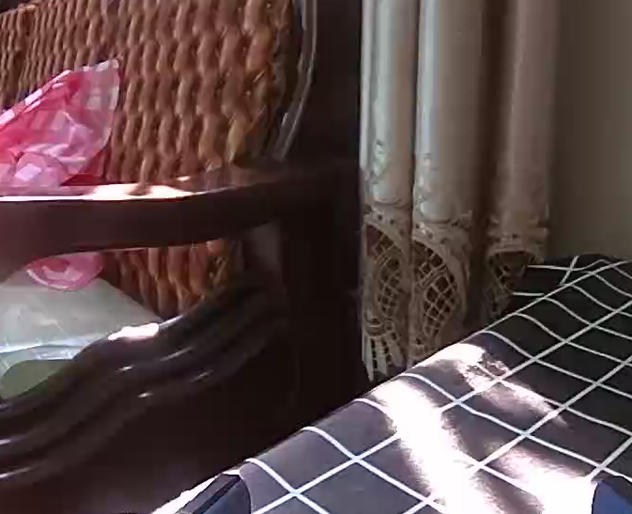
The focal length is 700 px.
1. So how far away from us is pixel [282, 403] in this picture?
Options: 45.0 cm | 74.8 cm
74.8 cm
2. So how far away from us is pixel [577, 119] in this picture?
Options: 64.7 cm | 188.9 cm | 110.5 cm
64.7 cm
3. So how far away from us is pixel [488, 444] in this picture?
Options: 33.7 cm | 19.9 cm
33.7 cm
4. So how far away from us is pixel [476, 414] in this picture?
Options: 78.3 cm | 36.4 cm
36.4 cm
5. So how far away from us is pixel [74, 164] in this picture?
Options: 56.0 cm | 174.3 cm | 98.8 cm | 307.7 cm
98.8 cm
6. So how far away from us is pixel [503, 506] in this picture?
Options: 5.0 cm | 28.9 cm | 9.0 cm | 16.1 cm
28.9 cm
